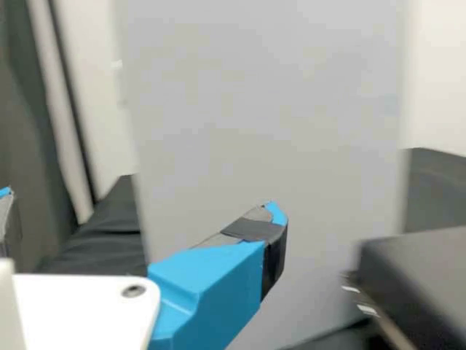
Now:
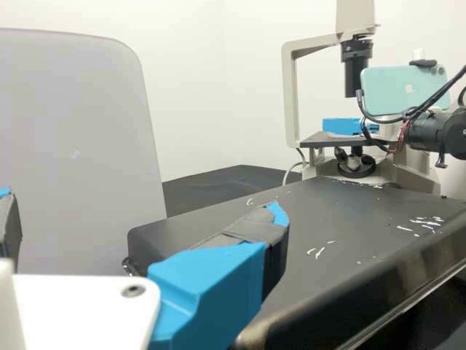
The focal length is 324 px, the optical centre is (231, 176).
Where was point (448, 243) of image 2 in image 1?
out of view
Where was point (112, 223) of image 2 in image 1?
[335, 228]
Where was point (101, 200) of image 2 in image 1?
[329, 196]
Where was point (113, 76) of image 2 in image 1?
[377, 23]
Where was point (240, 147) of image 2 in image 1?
[428, 126]
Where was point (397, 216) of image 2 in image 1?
out of view
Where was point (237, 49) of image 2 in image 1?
out of view
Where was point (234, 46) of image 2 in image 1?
out of view
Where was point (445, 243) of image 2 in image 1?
out of view
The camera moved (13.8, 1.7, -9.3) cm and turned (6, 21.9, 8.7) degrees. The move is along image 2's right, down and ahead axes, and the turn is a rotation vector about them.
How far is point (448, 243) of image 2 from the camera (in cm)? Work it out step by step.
Same point in image 1: out of view, so can't triangulate
Depth ≈ 33.0 cm
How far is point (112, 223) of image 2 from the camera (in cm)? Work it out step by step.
Same point in image 1: (335, 228)
Lens distortion: small
Corrected for the turn = (335, 228) rotated by (-6, -21.9, -8.7) degrees = (218, 254)
Disparity in x = 218 − 112 = 106 px
Pixels from centre = 218 − 231 = -13 px
Depth = (focal length × move right − pixels from centre × move ahead) / disparity = (324 × 13.8 − (-13) × (-9.3)) / 106 = (4471.2 − 120.9) / 106 = 4350.3 / 106 = 41.0 cm
